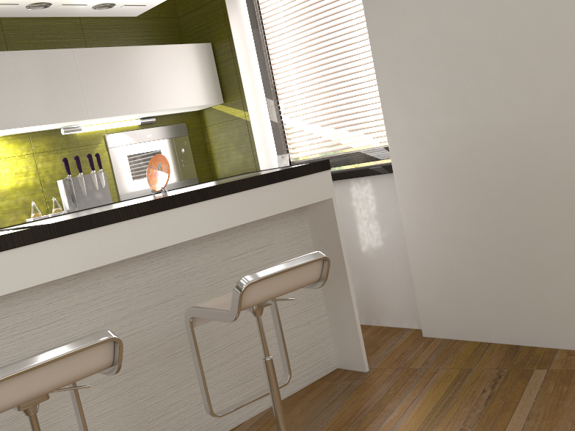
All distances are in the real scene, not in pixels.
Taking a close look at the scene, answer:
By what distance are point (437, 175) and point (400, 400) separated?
1209 mm

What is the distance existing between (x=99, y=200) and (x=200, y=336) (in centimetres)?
165

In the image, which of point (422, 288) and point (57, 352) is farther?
point (422, 288)

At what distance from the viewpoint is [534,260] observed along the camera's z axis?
3.16m

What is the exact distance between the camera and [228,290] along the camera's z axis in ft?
10.1

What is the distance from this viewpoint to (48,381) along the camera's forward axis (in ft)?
5.52

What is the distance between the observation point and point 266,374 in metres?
2.41

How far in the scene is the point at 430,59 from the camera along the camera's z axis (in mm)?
3336

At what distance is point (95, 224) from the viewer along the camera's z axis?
2428 millimetres

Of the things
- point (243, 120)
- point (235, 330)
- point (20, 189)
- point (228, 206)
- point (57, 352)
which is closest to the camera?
point (57, 352)

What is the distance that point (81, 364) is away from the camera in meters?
1.74

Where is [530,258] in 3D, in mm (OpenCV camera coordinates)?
(1201, 210, 3170)

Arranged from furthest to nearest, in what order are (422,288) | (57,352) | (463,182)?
1. (422,288)
2. (463,182)
3. (57,352)

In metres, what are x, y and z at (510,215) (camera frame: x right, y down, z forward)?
(1.11, 0.00, 3.20)

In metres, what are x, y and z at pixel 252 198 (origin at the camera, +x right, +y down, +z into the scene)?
(-0.16, -0.08, 2.95)

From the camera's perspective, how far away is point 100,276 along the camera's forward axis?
2.66 meters

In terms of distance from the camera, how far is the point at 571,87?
2854mm

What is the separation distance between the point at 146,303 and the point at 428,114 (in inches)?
68.5

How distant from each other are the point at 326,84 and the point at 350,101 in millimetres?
233

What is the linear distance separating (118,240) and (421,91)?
1.80m

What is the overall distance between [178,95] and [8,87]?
3.67ft

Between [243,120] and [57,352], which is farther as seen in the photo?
[243,120]

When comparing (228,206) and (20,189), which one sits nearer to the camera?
(228,206)
